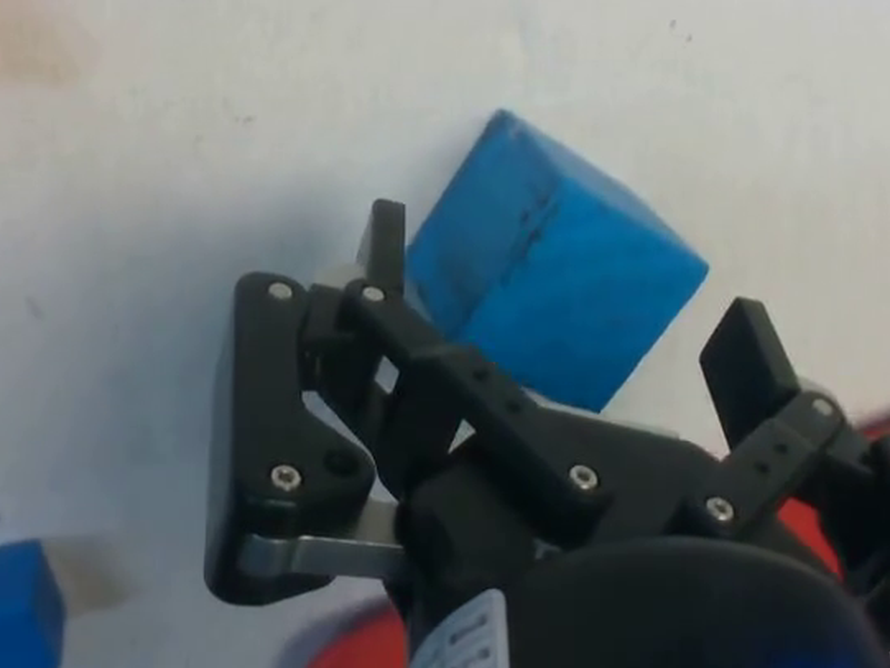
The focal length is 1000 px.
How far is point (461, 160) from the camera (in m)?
0.267
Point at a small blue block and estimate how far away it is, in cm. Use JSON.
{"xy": [538, 264], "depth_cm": 22.9}
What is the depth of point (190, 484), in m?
0.304
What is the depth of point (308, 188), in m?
0.261
